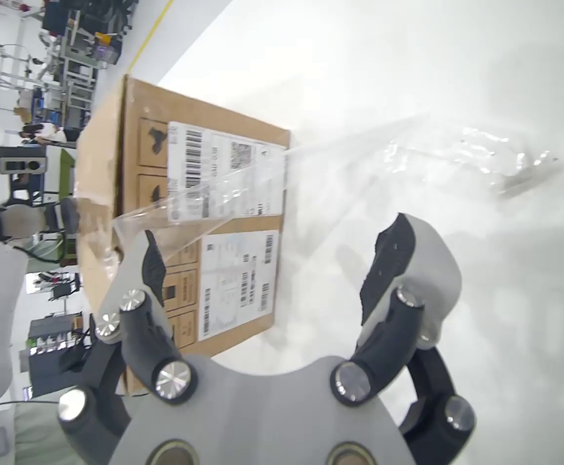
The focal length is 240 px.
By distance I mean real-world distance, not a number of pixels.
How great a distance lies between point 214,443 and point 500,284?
181mm

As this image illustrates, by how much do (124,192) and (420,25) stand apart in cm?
24.6

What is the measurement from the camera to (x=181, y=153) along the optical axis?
6.70 inches

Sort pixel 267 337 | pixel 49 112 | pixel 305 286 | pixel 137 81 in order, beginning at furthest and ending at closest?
1. pixel 49 112
2. pixel 267 337
3. pixel 305 286
4. pixel 137 81

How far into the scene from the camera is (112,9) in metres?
2.909

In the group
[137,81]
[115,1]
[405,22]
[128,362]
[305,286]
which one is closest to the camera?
[128,362]

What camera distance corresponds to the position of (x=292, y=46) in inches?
9.63

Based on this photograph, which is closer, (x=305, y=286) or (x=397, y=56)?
(x=397, y=56)

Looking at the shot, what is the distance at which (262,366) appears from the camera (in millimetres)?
325

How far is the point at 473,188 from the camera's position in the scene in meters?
0.150

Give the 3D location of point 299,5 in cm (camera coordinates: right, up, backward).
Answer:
(2.0, 24.9, -23.3)

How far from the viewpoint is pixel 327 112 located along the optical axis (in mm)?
222

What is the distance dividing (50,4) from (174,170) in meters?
5.047

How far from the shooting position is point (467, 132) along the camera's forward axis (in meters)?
0.149

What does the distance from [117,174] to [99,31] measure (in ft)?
16.624

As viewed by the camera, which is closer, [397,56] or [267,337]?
[397,56]

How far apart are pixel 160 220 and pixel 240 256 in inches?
3.34

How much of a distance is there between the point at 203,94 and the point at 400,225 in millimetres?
415

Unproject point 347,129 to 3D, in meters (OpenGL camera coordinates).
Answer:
(0.059, 0.094, -0.210)

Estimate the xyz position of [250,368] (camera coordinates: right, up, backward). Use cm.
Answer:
(-4.6, -19.7, -34.4)

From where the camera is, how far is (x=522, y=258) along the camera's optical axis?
0.137 metres

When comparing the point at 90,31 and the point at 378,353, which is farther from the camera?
the point at 90,31

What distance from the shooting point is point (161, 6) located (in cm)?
222.8
